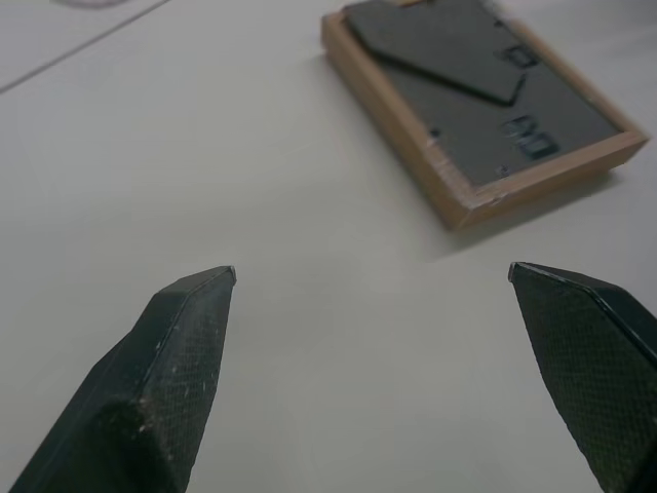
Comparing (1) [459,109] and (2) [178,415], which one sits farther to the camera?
(1) [459,109]

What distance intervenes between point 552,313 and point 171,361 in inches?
2.94

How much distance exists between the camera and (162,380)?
61 millimetres

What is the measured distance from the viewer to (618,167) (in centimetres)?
23.9

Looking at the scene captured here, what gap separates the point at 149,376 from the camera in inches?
2.28

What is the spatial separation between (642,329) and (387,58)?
21.6 centimetres

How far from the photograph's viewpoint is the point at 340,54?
0.252 meters

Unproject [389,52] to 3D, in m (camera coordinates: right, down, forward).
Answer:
(0.037, -0.115, 0.237)

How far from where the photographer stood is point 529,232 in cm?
21.1

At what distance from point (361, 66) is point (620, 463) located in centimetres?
22.3

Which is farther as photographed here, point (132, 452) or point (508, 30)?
point (508, 30)

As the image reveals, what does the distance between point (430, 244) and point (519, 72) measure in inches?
5.05

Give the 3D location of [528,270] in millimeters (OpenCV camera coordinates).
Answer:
(48, 5, 96)

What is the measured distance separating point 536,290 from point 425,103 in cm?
16.1

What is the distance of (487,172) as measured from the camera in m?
0.203

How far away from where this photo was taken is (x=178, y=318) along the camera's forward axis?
6.8cm

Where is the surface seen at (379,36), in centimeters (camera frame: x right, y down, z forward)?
(3.2, -12.8, 24.4)

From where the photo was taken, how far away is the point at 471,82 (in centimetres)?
23.1

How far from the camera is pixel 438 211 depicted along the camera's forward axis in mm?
212

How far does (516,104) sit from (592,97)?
46mm
